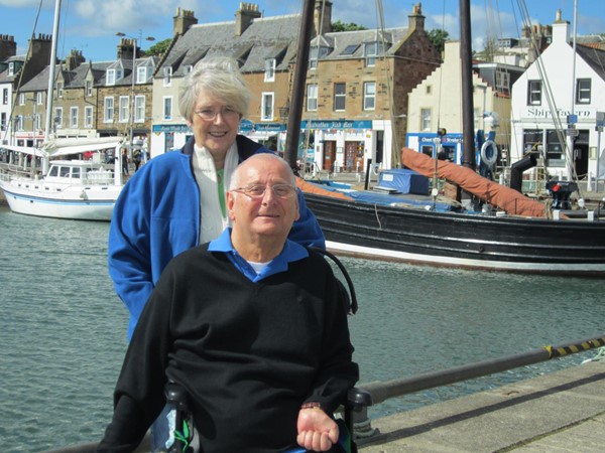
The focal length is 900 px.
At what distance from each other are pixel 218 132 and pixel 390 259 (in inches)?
732

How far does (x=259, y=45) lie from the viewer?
57375mm

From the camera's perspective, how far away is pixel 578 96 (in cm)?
4553

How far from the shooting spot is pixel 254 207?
2.97 m

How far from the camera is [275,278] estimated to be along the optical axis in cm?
294

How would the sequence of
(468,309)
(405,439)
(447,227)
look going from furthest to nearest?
1. (447,227)
2. (468,309)
3. (405,439)

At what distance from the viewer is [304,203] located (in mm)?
3480

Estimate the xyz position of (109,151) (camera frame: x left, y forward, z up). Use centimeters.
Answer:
(1244, 5822, 484)

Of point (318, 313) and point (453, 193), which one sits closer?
point (318, 313)

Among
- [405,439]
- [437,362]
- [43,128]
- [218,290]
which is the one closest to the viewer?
[218,290]

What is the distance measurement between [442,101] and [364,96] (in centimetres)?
479

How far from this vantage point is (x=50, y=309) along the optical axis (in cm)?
1516

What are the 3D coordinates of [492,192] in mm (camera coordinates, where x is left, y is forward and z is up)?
(-4468, 21250, 794)

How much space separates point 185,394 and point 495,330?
456 inches

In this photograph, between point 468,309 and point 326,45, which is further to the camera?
point 326,45

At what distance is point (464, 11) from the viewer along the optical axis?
25.1 metres

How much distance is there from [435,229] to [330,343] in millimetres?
18267

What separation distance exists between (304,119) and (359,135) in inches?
187

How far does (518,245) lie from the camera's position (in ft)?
67.0

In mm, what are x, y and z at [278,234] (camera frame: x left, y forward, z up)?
(78, 2986, -25)

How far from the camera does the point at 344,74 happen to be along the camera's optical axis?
170ft

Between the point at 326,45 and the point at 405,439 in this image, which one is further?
the point at 326,45

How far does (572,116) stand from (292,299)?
118ft
